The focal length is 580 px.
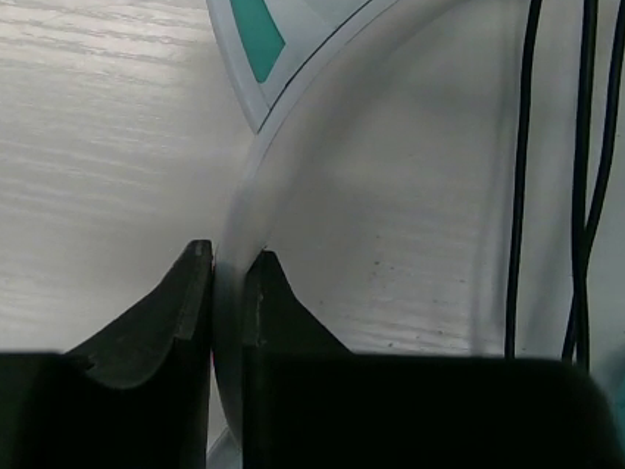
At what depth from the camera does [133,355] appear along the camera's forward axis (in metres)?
0.077

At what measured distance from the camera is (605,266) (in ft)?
0.602

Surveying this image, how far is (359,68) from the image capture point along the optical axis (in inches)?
4.83

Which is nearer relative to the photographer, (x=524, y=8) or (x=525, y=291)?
(x=524, y=8)

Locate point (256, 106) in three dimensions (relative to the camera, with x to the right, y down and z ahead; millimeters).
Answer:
(-12, -28, 124)

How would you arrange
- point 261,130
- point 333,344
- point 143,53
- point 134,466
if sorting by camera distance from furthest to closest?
point 143,53
point 261,130
point 333,344
point 134,466

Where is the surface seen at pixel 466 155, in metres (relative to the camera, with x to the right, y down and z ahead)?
(0.044, -0.023, 0.168)

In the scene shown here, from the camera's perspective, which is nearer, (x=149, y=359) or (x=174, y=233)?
(x=149, y=359)

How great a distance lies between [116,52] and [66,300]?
0.073 metres

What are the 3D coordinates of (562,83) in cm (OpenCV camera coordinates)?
(7.0, -4.3, 16.6)

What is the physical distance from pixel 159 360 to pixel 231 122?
94 millimetres

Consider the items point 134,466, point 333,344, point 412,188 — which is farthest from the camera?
point 412,188

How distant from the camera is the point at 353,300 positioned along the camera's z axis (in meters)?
0.176

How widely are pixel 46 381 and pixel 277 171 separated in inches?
3.50

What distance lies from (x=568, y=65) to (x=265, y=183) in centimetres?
9.8

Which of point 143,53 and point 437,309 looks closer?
point 143,53

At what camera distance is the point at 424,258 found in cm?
17.5

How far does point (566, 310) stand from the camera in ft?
0.610

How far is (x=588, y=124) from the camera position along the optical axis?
0.558ft

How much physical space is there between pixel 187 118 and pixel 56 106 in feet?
0.117

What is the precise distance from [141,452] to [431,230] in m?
0.125

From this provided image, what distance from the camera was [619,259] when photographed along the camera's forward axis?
183 millimetres

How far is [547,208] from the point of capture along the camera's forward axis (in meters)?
0.176
